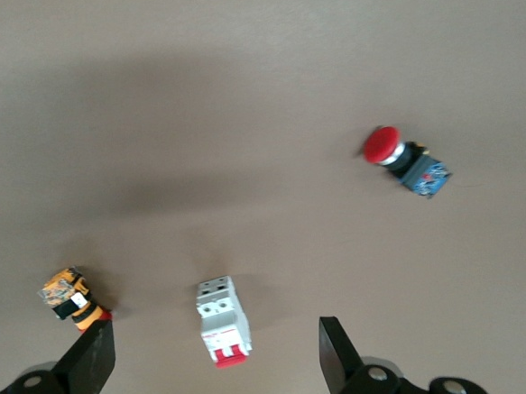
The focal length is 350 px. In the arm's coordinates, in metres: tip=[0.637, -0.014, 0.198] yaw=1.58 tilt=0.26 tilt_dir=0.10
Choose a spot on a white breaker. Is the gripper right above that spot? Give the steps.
White breaker: pixel (226, 335)
Spot straight below the gripper: (221, 183)
Error right in the image ≈ 0.002 m
Error up in the image ≈ -0.137 m
Image right, in the arm's axes = (cos(yaw), sin(yaw)) = (cos(1.58), sin(1.58)) = (-0.009, 1.000)
Image up, in the arm's axes = (-sin(yaw), cos(yaw)) = (-1.000, -0.009)
Move = error right × image right + error up × image up = 0.002 × (-0.009, 1.000) + (-0.137) × (-1.000, -0.009) = (0.137, 0.003) m
New position = tip + move = (0.637, -0.014) + (0.137, 0.003) = (0.774, -0.011) m
Length of the move = √(0.137² + 0.003²) = 0.137 m
Lined up (within 0.02 m)? 0.137 ≥ 0.02, so no
